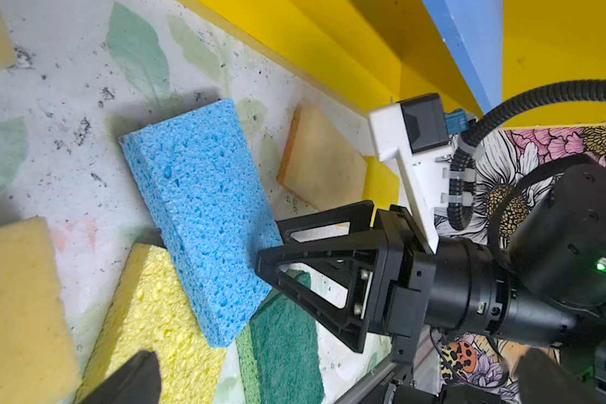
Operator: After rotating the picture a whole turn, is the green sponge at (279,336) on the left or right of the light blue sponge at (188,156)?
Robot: Right
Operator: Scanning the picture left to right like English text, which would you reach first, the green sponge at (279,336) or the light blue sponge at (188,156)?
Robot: The light blue sponge
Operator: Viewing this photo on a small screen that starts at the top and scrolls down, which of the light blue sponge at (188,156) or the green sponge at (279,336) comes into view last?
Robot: The green sponge
